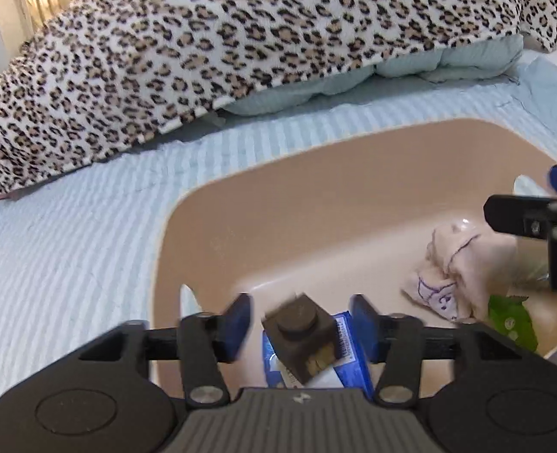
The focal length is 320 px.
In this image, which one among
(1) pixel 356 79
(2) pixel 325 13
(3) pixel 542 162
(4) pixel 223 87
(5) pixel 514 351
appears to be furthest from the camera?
(1) pixel 356 79

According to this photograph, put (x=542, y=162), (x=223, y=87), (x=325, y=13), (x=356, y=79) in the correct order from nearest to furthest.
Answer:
(x=542, y=162) < (x=325, y=13) < (x=223, y=87) < (x=356, y=79)

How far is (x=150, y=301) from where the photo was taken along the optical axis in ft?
0.528

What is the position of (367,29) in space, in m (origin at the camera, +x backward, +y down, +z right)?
(-0.434, -0.317, 0.138)

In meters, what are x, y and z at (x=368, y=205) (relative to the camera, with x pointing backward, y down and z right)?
(-0.276, -0.019, 0.079)

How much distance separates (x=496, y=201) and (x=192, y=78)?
46.8 centimetres

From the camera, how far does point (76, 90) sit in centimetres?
45.4

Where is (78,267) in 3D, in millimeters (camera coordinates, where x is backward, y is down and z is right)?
(-345, 51, -251)

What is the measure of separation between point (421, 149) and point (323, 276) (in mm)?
143

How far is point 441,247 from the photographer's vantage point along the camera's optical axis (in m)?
0.206

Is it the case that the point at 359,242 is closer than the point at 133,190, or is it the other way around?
the point at 359,242

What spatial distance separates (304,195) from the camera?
10.19 inches

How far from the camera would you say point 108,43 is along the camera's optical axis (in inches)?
16.77

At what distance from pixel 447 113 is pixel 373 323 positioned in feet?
1.547

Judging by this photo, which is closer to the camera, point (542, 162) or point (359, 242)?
point (542, 162)

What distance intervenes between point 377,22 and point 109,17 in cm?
46.0

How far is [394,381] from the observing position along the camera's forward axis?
0.063 metres

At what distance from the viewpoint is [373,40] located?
0.448m

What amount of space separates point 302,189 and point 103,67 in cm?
43.5

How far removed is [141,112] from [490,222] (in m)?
0.520

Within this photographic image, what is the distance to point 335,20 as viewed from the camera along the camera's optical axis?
42.1cm

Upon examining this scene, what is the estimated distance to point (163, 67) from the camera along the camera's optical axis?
0.442 m

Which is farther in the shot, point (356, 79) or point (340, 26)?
point (356, 79)
